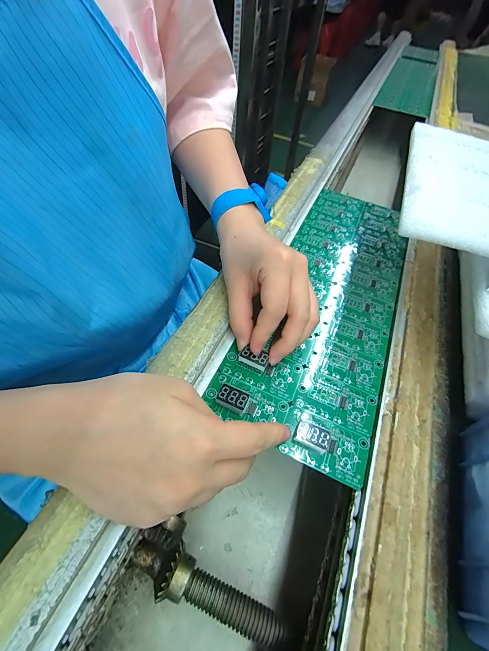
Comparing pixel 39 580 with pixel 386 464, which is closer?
pixel 39 580

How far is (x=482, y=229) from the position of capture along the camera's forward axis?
8.64 inches

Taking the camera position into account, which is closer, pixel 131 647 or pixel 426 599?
pixel 426 599

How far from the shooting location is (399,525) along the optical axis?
0.611 feet

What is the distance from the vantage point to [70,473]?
164mm

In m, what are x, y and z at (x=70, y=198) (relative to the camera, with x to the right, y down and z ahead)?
(-0.113, -0.083, 0.195)

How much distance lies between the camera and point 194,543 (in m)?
0.265

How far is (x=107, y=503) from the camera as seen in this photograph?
164mm

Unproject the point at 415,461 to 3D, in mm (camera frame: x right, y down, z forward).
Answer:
(116, 93, 209)

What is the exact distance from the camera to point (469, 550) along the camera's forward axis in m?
0.175

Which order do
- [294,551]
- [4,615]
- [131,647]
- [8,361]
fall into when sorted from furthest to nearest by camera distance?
1. [294,551]
2. [131,647]
3. [8,361]
4. [4,615]

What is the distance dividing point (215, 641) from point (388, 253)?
39.8 cm

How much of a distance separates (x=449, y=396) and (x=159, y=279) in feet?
0.870

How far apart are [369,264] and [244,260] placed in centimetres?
17.6

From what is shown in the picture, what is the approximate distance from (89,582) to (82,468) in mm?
60

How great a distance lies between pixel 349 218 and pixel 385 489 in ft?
1.070

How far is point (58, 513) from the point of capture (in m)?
0.174

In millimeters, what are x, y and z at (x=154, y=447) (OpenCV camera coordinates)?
(-46, 62, 157)

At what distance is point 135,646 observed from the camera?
0.226m

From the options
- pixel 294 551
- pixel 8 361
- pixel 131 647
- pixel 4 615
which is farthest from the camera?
pixel 294 551

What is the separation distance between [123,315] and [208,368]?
8.5 centimetres

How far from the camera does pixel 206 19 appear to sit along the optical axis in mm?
250

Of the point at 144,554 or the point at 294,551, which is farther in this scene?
the point at 294,551
